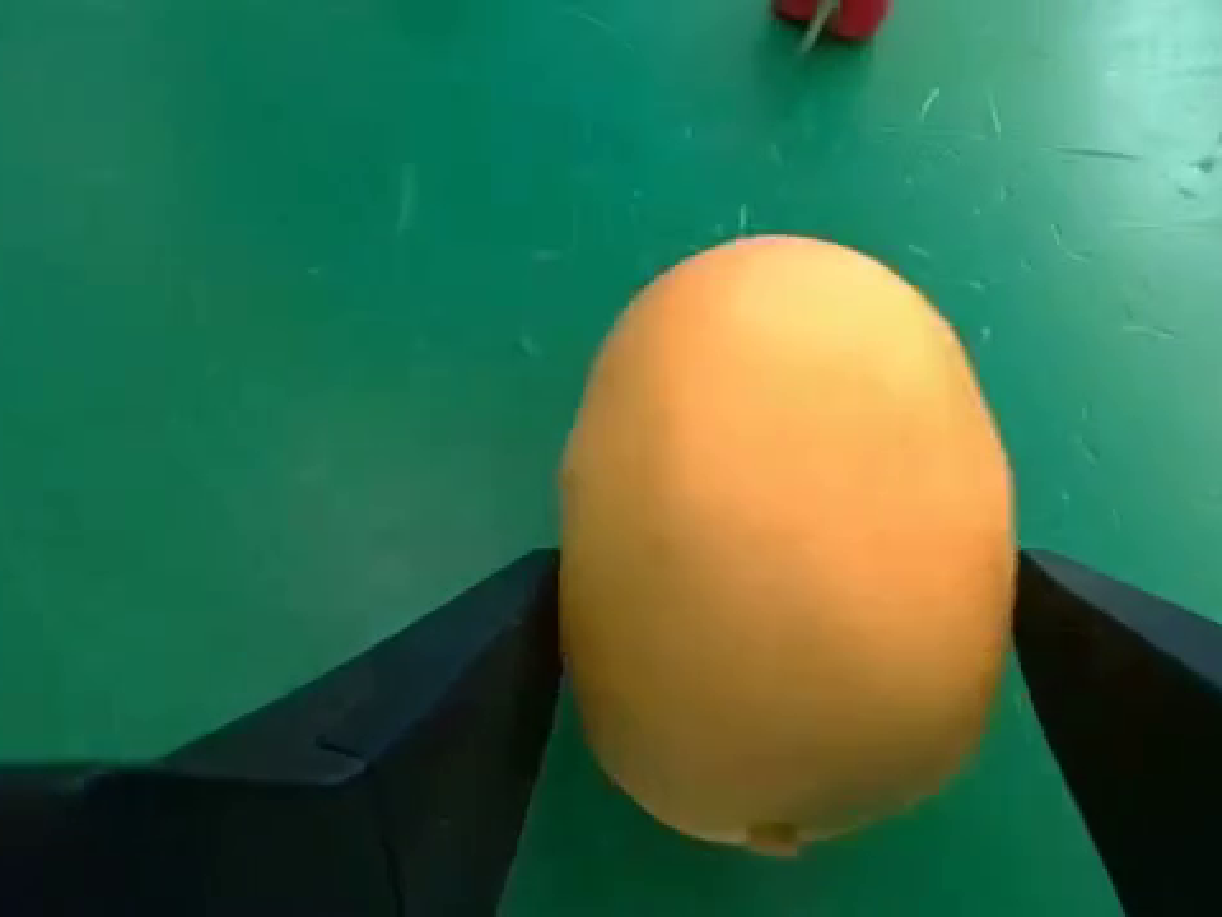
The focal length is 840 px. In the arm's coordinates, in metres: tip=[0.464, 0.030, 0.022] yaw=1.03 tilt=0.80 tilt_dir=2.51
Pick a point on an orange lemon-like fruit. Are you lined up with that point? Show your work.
Orange lemon-like fruit: at (787, 533)
Spot straight below the gripper: (817, 602)
Offset right in the image ~ -0.007 m
Offset up in the image ~ 0.000 m
Image right, in the arm's axes = (cos(yaw), sin(yaw)) = (cos(1.03), sin(1.03)) = (0.515, 0.857)
Image up, in the arm's axes = (-sin(yaw), cos(yaw)) = (-0.857, 0.515)
Move = offset right * image right + offset up * image up = -0.007 * (0.515, 0.857) + 0.000 * (-0.857, 0.515) = (-0.004, -0.006) m
Goal = tip + move = (0.464, 0.030) + (-0.004, -0.006) = (0.460, 0.024) m
Length of the move = sqrt((-0.004)**2 + (-0.006)**2) = 0.007 m
Lined up (within 0.02 m)? 0.007 < 0.02, so yes
